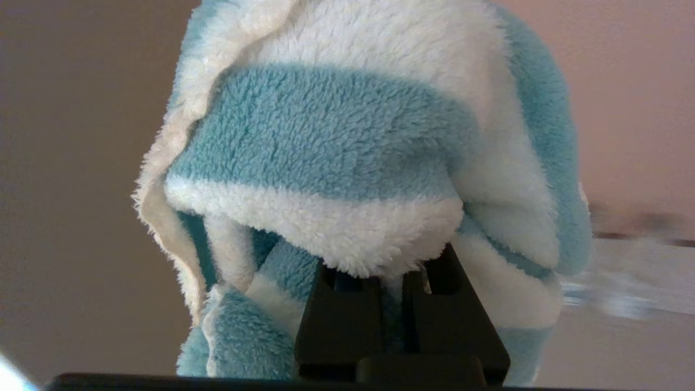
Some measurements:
pixel [604, 243] depth - 596 millimetres
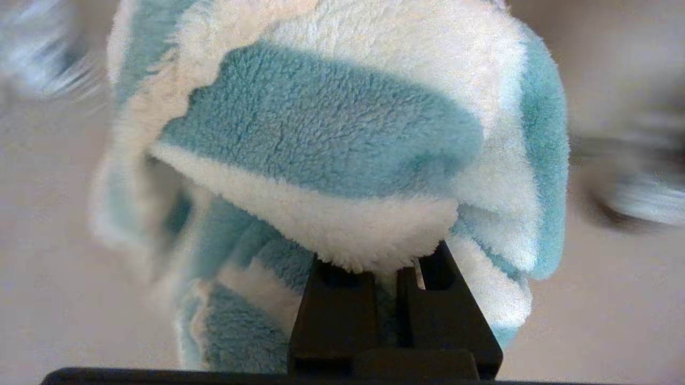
pixel [623, 19] depth - 299 millimetres
